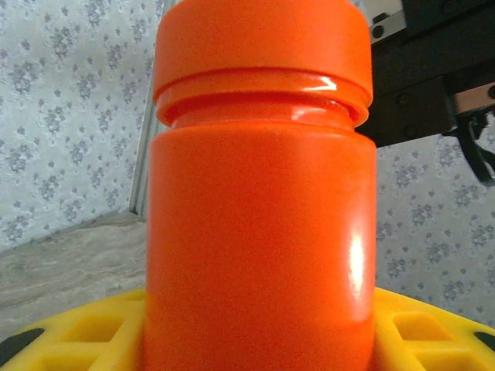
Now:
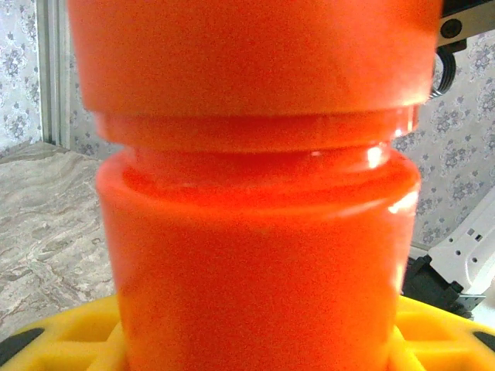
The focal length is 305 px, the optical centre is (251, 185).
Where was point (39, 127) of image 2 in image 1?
[127, 199]
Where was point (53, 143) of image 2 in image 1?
[136, 213]
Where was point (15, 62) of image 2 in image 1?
[122, 147]
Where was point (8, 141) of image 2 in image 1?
[102, 209]
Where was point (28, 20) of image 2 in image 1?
[138, 116]
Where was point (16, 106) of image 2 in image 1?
[115, 180]
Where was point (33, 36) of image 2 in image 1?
[139, 128]
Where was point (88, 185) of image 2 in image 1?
hidden
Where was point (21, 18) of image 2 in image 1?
[133, 115]
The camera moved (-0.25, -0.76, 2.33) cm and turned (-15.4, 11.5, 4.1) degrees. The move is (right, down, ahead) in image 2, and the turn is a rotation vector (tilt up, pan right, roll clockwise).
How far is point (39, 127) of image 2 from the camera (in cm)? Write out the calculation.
Match in image 1: (127, 199)
Lens distortion: small
Without the rotation = (127, 199) rotated by (15.4, -11.5, -4.1) degrees = (43, 125)
Parallax in x = 43 - 39 = 4 px, too small to triangulate
Estimated depth: about 68.3 cm
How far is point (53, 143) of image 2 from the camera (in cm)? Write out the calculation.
Match in image 1: (136, 213)
Lens distortion: small
Without the rotation = (136, 213) rotated by (15.4, -11.5, -4.1) degrees = (57, 140)
Parallax in x = 57 - 53 = 4 px, too small to triangulate
Estimated depth: about 71.8 cm
